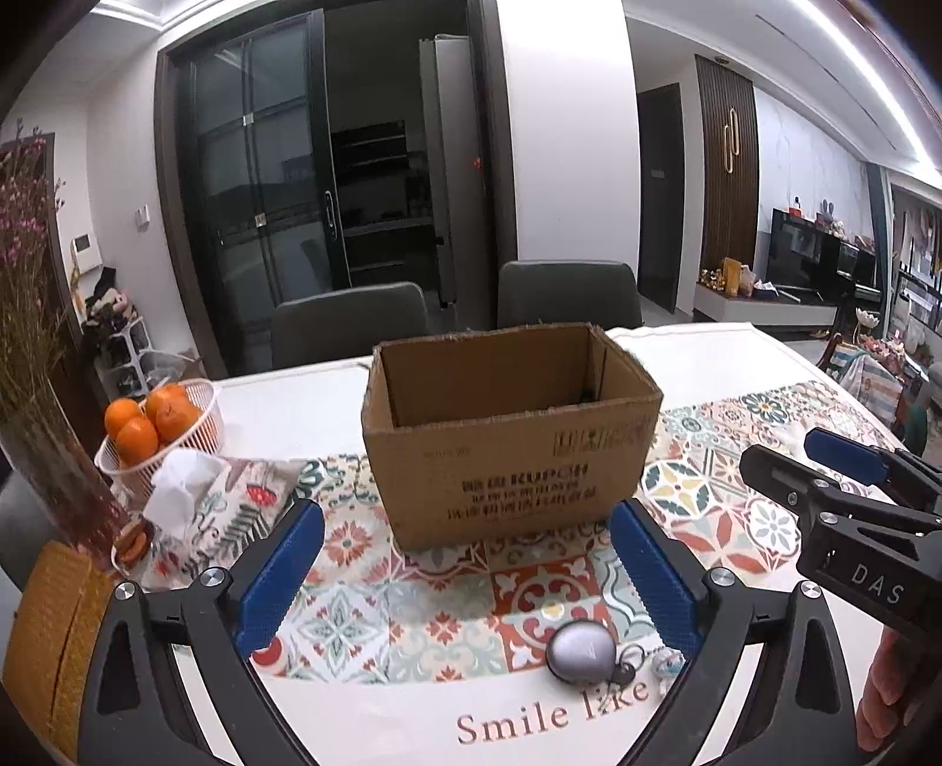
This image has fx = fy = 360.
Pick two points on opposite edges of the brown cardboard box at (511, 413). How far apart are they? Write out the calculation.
Real span ≈ 20.2 cm
Edges: (500, 330), (529, 532)
Span in pixels = sqrt((529 - 500)^2 + (532 - 330)^2) = 204 px
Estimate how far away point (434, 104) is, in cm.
120.6
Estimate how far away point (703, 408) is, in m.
0.474
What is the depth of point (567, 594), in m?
0.274
